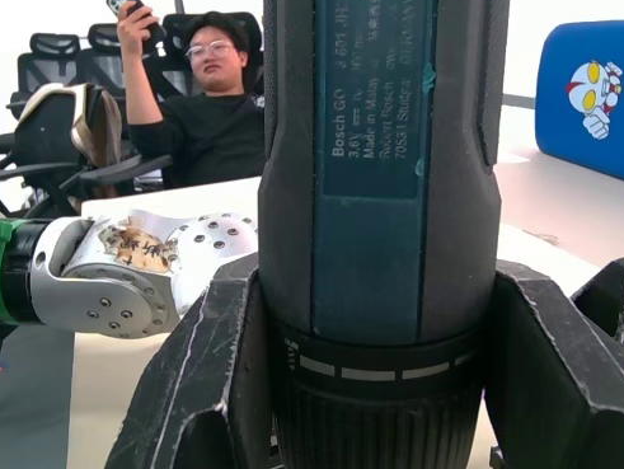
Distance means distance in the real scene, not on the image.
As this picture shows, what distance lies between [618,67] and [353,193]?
0.669 m

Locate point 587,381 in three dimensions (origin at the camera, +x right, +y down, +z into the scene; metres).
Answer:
(0.032, 0.017, 0.056)

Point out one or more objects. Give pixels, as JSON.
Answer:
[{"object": "seated person", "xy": [207, 101]}]

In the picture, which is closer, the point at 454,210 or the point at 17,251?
the point at 454,210

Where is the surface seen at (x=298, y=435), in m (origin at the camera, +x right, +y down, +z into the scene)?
(-0.002, 0.032, 0.082)

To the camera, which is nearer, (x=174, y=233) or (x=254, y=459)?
(x=254, y=459)

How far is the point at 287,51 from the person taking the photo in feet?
0.211

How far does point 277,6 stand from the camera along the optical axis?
64 mm

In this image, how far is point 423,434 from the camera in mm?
76

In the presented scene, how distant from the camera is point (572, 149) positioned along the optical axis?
2.202ft

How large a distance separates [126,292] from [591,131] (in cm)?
62.2

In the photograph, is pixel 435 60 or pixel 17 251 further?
pixel 17 251

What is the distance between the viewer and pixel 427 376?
7.2 centimetres

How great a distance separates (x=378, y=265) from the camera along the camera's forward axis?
0.066 meters

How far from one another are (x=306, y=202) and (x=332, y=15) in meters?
0.024

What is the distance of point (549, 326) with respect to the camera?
63 millimetres

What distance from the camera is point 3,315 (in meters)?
0.278

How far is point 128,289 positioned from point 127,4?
3.317 ft
